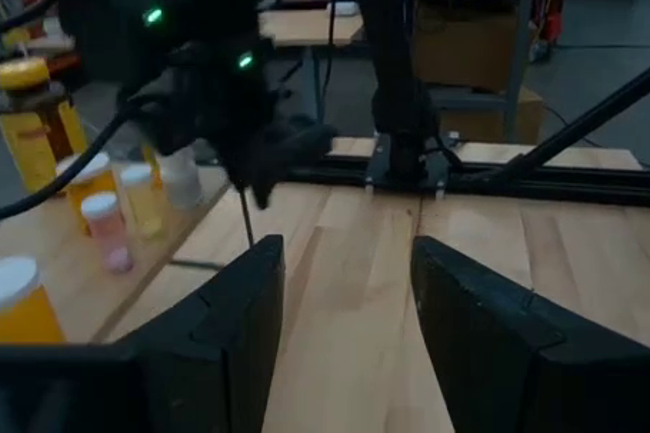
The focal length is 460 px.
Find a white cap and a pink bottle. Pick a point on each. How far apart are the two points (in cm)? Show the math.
White cap: pixel (3, 282), depth ~ 26.6 cm
Pink bottle: pixel (102, 212), depth ~ 34.8 cm
Difference across the image ~ 4.1 cm
Depth difference = 34.8 - 26.6 = 8.2 cm
Distance = sqrt(difference across the image**2 + depth difference**2) = sqrt(4.1**2 + 8.2**2) = 9.2 cm
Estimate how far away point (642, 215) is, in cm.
63.4
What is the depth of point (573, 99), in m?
3.350
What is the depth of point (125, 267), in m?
0.374
